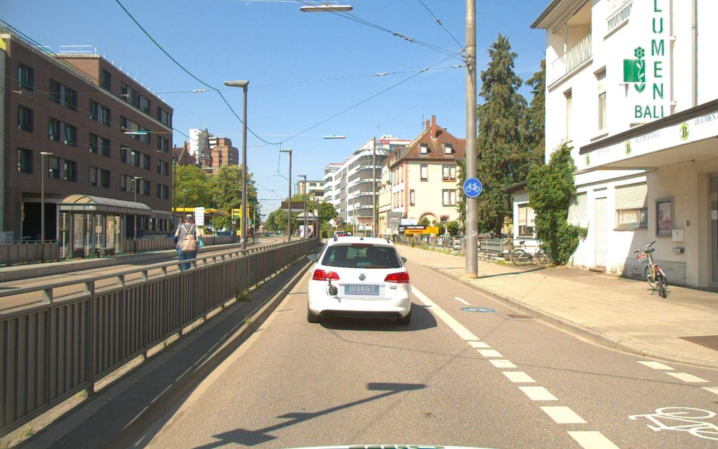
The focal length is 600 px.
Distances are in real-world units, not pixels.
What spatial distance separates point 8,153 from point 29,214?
1410 cm

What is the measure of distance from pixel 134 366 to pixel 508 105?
145 feet

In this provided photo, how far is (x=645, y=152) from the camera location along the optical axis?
43.8ft

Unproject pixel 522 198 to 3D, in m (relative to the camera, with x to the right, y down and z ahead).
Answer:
(7.79, -1.03, 29.85)

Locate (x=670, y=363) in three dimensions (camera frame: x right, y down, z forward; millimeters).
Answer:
(3672, 1636, 7252)

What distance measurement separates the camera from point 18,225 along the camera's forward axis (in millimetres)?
47705

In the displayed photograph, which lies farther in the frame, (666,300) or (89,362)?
(666,300)

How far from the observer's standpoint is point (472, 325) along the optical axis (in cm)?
1078

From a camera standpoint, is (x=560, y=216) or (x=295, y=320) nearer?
(x=295, y=320)

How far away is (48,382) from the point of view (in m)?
4.27

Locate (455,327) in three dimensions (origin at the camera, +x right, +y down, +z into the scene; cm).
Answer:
(159, 177, 1055)

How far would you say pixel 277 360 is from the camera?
7567 mm

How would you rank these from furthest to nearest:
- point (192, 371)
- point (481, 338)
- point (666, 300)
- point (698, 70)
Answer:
1. point (698, 70)
2. point (666, 300)
3. point (481, 338)
4. point (192, 371)

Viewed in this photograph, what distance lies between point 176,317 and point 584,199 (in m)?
17.9

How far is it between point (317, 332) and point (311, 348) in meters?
1.24

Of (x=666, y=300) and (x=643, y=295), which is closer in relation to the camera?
(x=666, y=300)

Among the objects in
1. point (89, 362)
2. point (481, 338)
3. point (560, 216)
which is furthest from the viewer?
point (560, 216)

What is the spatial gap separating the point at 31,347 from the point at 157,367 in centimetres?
242

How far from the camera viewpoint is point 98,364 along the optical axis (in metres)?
5.16

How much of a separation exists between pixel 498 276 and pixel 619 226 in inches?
164

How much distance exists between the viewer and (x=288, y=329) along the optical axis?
9.85 metres

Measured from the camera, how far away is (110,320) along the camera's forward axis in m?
5.45

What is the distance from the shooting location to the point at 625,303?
12620 mm
